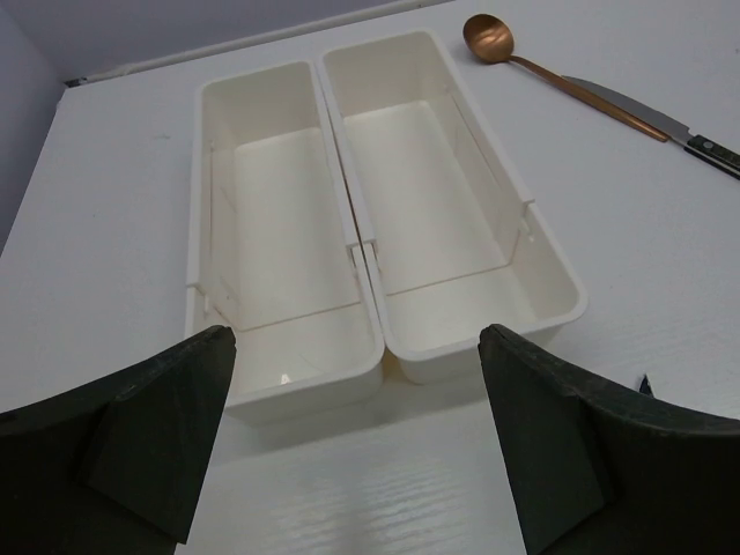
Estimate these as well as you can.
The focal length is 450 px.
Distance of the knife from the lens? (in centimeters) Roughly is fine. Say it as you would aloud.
thirty-two centimetres
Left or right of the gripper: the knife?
right
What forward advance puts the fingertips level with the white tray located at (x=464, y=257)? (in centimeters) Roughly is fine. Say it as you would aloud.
twelve centimetres
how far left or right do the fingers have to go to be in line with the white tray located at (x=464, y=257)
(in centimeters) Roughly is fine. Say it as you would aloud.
right by seven centimetres
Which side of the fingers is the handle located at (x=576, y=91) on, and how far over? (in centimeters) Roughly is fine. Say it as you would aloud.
right by eighteen centimetres
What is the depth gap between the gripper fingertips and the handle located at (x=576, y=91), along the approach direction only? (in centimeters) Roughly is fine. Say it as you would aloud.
twenty-eight centimetres
